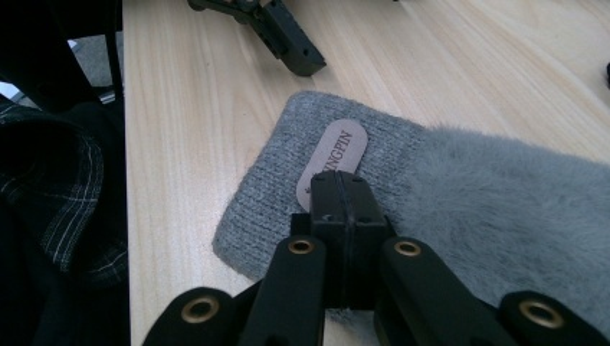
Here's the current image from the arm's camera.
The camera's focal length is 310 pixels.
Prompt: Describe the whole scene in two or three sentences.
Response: A black gripper is held over a soft grey item that is partly knitted and partly fluffy, with a small label on it. The item lies on a light tabletop, and another black mechanical part is near the top. Someone's dark clothing can be seen at the left edge.

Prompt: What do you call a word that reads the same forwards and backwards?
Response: A palindrome

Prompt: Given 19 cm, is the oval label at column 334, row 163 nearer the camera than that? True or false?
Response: True

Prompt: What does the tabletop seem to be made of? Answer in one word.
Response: Wood

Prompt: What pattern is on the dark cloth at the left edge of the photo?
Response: Plaid, with thin pale lines

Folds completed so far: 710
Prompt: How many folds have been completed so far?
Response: 710 folds

